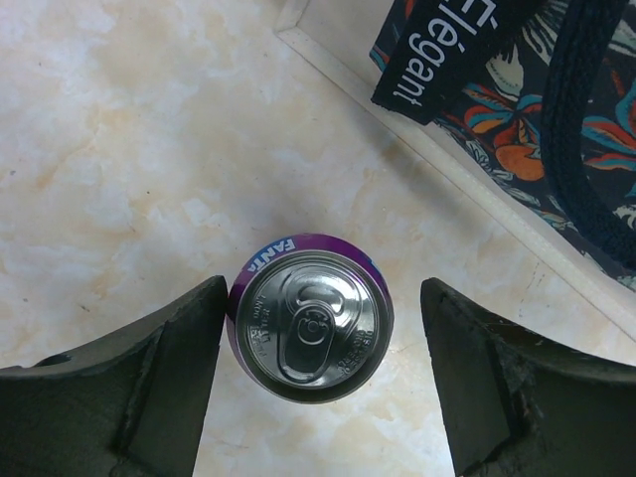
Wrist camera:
**Question:** Determine the left-right offset of the purple aluminium soda can located at (x=310, y=310) from the fingertips. (Unit: cm) Tell me briefly.
**Answer:** Maybe 0.5 centimetres left.

